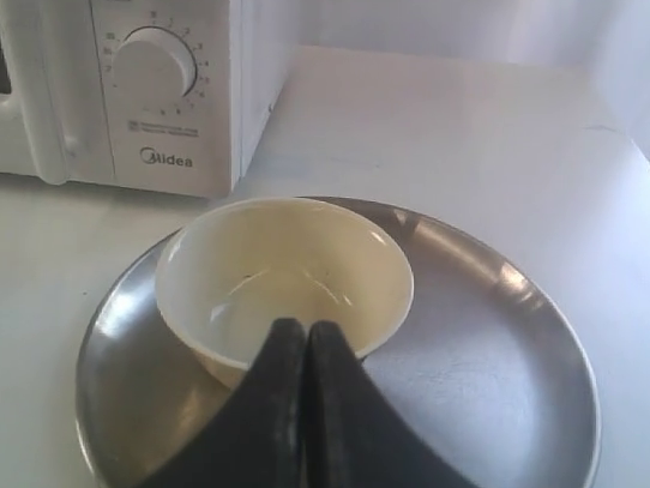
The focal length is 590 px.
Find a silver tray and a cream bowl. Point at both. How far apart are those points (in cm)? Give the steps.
Silver tray: pixel (486, 363), depth ≈ 32.1 cm
Cream bowl: pixel (283, 281), depth ≈ 34.8 cm
Difference across the image ≈ 11.8 cm
Depth difference = 34.8 - 32.1 = 2.7 cm
Straight-line distance = √(difference across the image² + depth difference²) = √(11.8² + 2.7²) = 12.1 cm
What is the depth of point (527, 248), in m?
0.419
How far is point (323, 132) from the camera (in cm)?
55.3
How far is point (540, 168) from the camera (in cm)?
51.5
